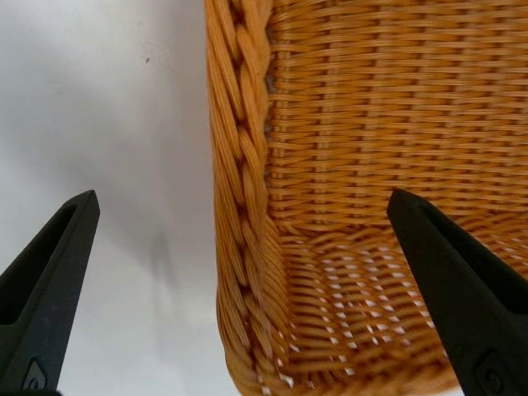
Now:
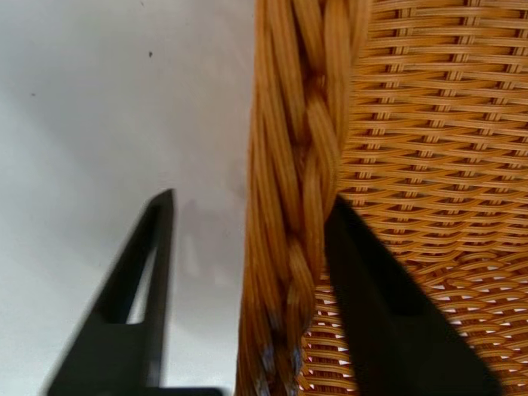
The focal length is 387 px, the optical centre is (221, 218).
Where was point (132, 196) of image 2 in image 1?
[135, 175]
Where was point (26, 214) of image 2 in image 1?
[50, 193]
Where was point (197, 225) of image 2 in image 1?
[190, 199]
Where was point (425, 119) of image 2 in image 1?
[364, 99]
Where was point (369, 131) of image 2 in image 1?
[321, 110]
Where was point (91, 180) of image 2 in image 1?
[102, 162]
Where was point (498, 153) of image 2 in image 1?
[430, 124]
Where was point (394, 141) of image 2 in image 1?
[342, 117]
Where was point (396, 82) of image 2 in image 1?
[335, 70]
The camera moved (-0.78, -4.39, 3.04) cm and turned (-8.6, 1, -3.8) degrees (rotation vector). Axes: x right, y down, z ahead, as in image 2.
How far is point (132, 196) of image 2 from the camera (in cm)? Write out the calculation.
Match in image 1: (135, 175)
Lens distortion: small
Corrected for the turn = (135, 175) rotated by (8.6, -1, 3.8) degrees = (130, 108)
Parallax in y = 108 - 196 = -88 px
Pixels from centre = 108 - 218 = -110 px
Depth = (focal length × move down - pixels from centre × move ahead) / parallax = (387 × (-4.39) - (-110) × 3.04) / (-88) = (-1698.93 - (-334.4)) / (-88) = -1364.53 / (-88) = 15.5 cm
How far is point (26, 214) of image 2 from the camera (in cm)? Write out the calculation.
Match in image 1: (50, 193)
Lens distortion: small
Corrected for the turn = (50, 193) rotated by (8.6, -1, 3.8) degrees = (42, 121)
Parallax in y = 121 - 214 = -93 px
Pixels from centre = 121 - 218 = -97 px
Depth = (focal length × move down - pixels from centre × move ahead) / parallax = (387 × (-4.39) - (-97) × 3.04) / (-93) = (-1698.93 - (-294.88)) / (-93) = -1404.05 / (-93) = 15.1 cm
